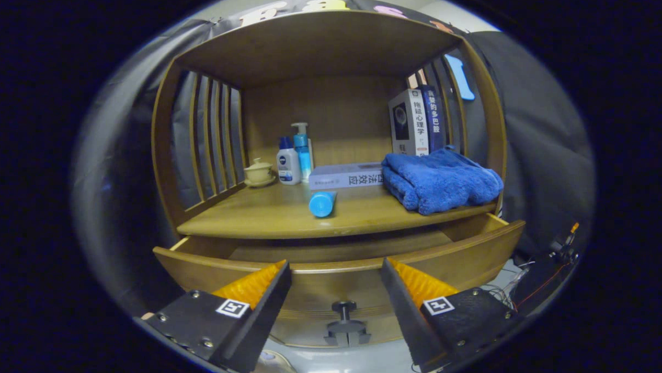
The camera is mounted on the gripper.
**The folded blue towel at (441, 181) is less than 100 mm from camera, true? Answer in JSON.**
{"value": false}

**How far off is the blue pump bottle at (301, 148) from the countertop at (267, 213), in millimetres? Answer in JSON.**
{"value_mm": 247}

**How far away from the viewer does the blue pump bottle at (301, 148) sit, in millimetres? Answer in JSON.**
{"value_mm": 455}

